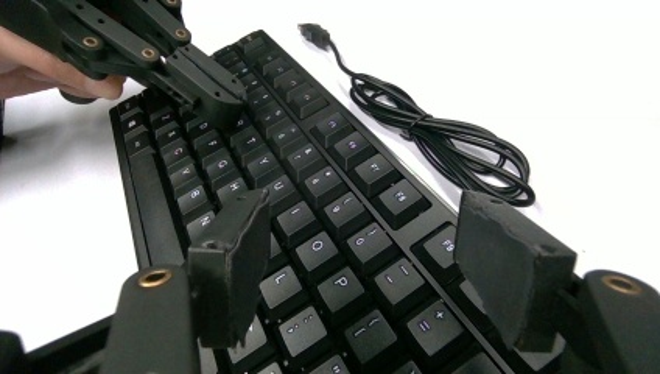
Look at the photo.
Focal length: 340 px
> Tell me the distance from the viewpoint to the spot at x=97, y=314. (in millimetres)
160 millimeters
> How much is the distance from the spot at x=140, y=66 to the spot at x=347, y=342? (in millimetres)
159 millimeters
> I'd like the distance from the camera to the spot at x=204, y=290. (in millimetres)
63 millimeters
